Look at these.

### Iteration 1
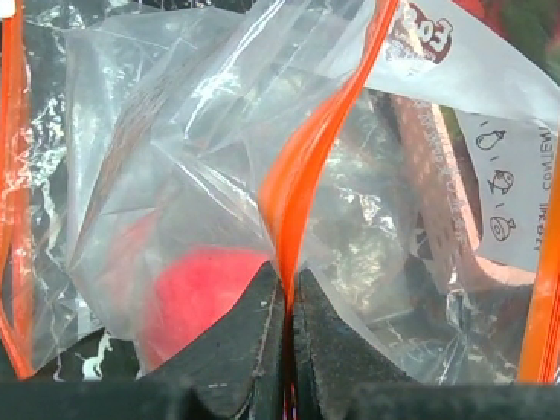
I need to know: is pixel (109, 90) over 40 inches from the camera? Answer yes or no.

no

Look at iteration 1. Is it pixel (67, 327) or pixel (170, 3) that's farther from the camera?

pixel (170, 3)


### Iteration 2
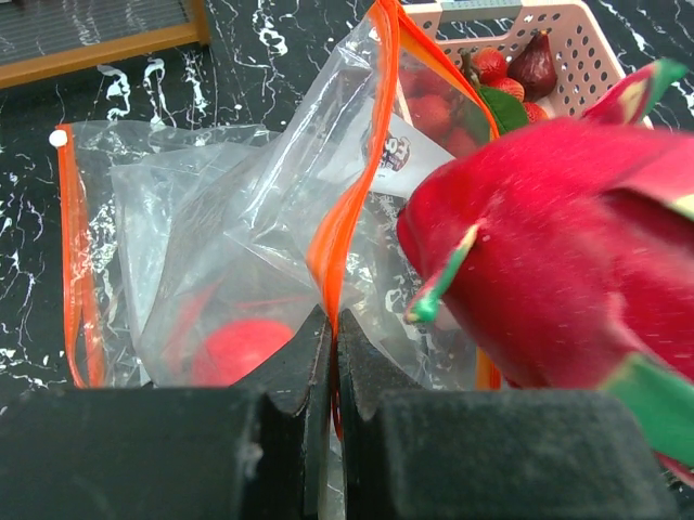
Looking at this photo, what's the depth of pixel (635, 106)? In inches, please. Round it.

5 inches

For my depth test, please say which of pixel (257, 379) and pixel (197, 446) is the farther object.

pixel (257, 379)

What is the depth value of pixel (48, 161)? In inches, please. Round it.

15 inches

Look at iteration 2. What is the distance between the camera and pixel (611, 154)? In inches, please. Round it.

4 inches


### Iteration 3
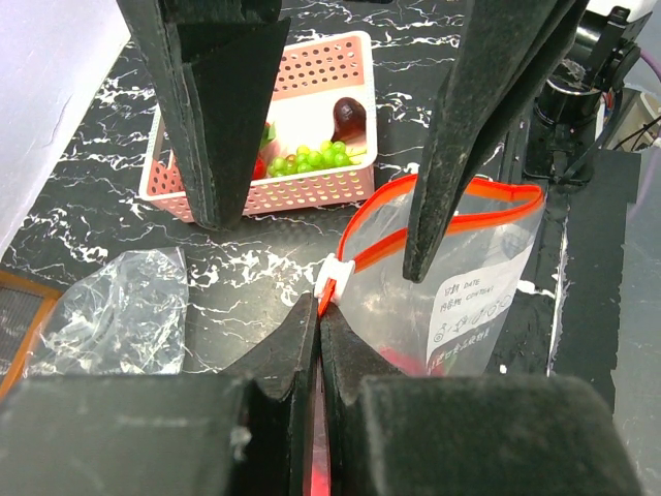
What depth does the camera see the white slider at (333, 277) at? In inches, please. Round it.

5 inches

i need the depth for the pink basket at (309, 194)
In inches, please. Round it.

19 inches


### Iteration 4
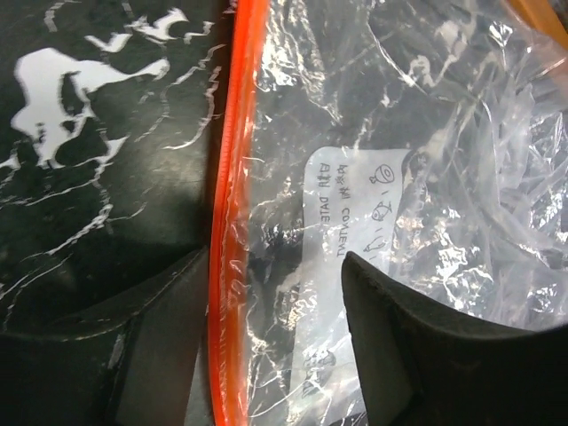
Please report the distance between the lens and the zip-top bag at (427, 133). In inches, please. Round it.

8 inches

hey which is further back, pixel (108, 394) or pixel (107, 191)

pixel (107, 191)

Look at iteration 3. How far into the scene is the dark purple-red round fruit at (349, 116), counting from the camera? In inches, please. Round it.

20 inches


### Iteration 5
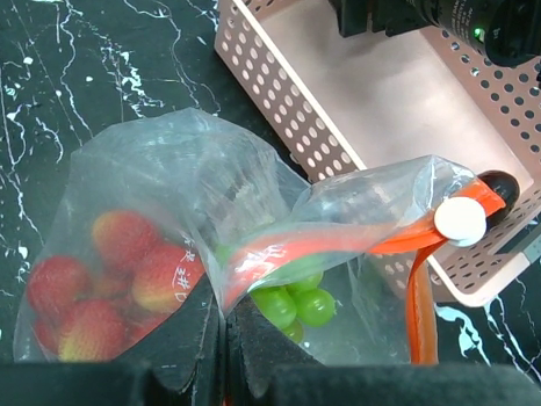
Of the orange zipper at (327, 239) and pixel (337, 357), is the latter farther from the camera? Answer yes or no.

yes

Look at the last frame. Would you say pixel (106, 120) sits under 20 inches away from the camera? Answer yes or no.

yes

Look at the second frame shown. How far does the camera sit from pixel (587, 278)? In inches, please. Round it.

4 inches


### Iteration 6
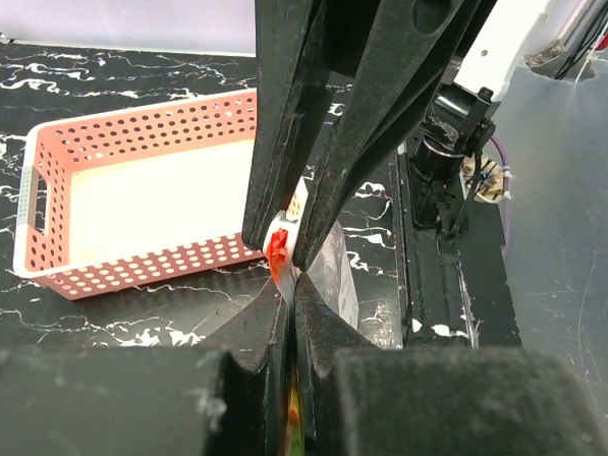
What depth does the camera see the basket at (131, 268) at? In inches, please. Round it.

16 inches

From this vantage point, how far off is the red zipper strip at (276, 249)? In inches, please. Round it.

5 inches

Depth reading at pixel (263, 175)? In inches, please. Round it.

5 inches

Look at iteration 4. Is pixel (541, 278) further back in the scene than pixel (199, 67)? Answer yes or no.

yes

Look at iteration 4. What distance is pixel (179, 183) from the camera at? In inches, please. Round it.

6 inches

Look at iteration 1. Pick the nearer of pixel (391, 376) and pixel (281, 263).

pixel (391, 376)

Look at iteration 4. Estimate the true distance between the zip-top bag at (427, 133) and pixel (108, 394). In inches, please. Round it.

8 inches

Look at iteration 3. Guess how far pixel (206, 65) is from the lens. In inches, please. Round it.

4 inches

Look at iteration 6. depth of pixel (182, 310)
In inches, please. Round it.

17 inches

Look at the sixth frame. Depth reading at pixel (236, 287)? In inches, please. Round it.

18 inches

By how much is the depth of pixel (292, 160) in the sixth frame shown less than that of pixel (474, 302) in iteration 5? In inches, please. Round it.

8 inches

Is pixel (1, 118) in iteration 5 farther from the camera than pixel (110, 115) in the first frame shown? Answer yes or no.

no

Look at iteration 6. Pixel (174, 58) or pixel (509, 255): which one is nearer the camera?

pixel (509, 255)

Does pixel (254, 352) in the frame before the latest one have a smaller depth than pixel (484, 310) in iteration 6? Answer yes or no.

yes

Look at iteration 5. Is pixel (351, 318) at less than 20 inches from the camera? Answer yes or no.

yes

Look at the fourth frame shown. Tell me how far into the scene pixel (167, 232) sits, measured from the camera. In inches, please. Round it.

6 inches

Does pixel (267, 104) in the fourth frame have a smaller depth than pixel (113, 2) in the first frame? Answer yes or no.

yes

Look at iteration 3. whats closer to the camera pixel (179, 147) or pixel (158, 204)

pixel (179, 147)

